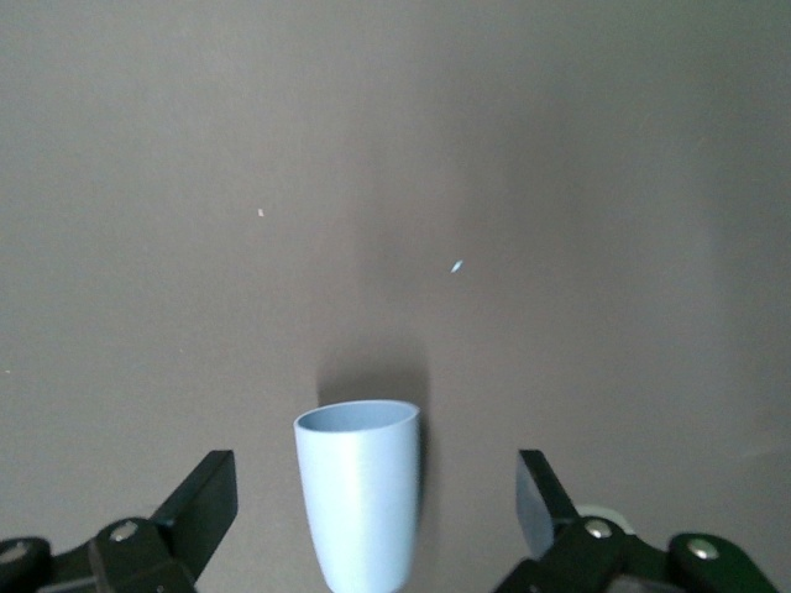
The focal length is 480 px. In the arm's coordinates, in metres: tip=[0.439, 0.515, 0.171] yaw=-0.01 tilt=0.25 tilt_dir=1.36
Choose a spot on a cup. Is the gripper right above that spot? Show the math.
Cup: at (359, 447)
Where the gripper would land: (369, 415)
Offset right in the picture: about -0.007 m
Offset up in the picture: about -0.014 m
Picture right, in the arm's axes = (cos(yaw), sin(yaw)) = (cos(-0.01), sin(-0.01)) = (1.000, -0.010)
Picture up, in the arm's axes = (-sin(yaw), cos(yaw)) = (0.010, 1.000)
Move = offset right * picture right + offset up * picture up = -0.007 * (1.000, -0.010) + (-0.014) * (0.010, 1.000) = (-0.007, -0.014) m
Goal = tip + move = (0.439, 0.515) + (-0.007, -0.014) = (0.432, 0.501) m
Length of the move = sqrt((-0.007)^2 + (-0.014)^2) = 0.016 m
Lined up (within 0.02 m)? 0.016 < 0.02, so yes
